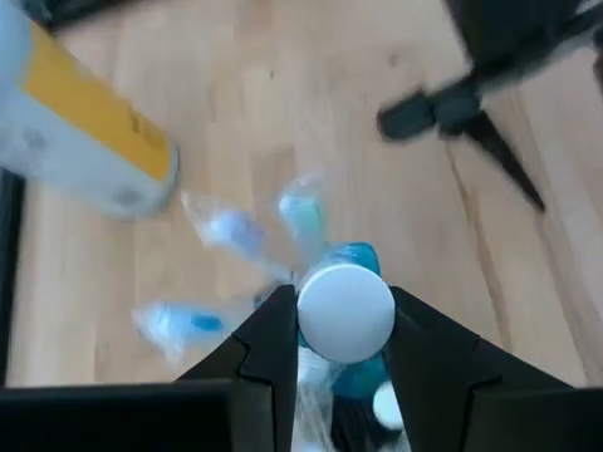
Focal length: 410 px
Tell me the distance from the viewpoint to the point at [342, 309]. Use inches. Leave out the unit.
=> 3.6
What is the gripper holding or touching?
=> A round white cap-like object
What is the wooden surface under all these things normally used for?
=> It looks like a tabletop, which is normally used for putting things on or working at.
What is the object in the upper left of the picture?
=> It's a white cylindrical container, like a can or bottle, with a yellow-orange band.
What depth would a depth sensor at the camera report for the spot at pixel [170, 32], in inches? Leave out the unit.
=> 20.4
